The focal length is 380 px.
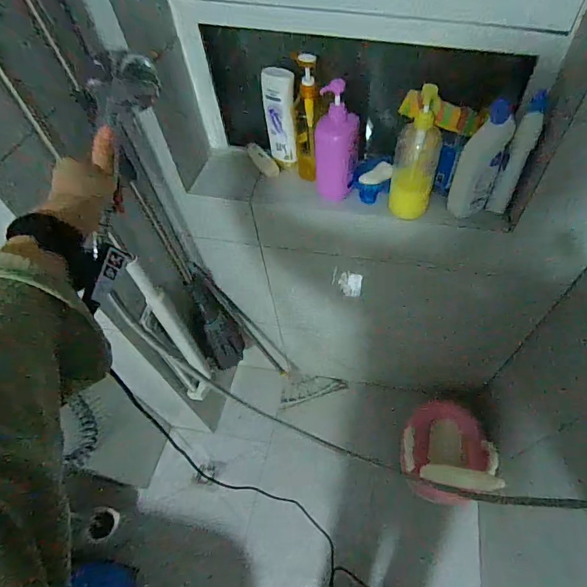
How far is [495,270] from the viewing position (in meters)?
1.115

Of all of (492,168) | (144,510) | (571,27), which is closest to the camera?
(571,27)

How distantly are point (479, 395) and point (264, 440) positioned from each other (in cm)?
81.7

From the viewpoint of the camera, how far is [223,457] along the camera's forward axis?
1.468 m

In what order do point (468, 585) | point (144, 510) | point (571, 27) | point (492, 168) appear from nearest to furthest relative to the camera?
point (571, 27), point (492, 168), point (468, 585), point (144, 510)

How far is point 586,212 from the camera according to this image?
0.804 meters

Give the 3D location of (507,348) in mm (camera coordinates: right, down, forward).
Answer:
(682, 178, 1127)

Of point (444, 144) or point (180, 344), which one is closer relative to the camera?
point (444, 144)

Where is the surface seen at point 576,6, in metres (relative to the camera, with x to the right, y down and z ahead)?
(0.463, -0.466, 0.601)

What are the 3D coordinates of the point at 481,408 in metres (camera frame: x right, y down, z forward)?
(0.642, 0.395, 1.214)

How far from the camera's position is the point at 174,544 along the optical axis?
4.492 ft

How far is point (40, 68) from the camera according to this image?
2.014 ft

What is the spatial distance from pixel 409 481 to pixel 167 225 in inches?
44.46

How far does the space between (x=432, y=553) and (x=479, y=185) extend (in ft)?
3.963

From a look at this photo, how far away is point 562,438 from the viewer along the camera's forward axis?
933 mm

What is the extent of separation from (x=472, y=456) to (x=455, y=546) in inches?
11.99

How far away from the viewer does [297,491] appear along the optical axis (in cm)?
140.6

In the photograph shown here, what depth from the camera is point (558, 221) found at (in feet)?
2.917

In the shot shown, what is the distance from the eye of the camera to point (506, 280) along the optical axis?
3.558 ft

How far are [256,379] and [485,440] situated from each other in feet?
5.087

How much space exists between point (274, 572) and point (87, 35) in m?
1.556

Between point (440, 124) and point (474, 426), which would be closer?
point (440, 124)

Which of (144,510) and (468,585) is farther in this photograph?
(144,510)
